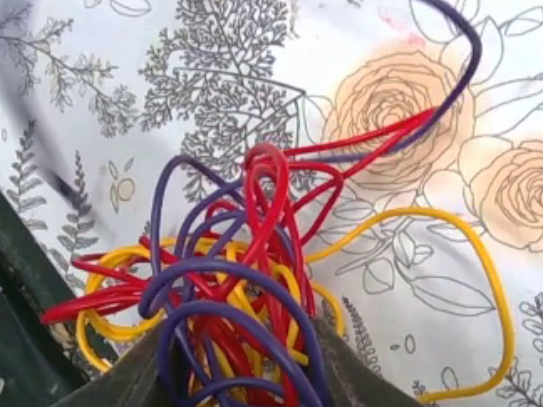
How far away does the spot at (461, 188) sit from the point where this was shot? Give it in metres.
0.166 meters
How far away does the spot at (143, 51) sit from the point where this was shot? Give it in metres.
0.227 meters
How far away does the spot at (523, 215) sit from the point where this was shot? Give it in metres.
0.158 meters
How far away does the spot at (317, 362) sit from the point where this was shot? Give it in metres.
0.112 meters
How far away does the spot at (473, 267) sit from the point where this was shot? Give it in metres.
0.161 meters
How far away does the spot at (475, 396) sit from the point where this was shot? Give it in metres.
0.153 meters
